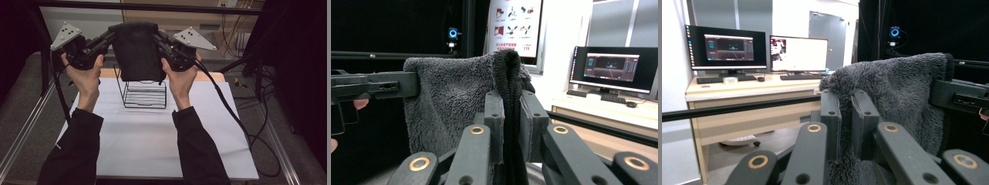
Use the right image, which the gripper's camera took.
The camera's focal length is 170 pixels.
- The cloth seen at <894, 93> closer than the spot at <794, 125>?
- Yes.
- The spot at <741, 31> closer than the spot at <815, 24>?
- Yes.
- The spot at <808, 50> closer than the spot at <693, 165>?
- No.
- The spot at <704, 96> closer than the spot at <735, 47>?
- Yes.
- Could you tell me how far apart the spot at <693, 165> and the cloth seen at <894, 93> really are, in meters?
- 1.5 meters.
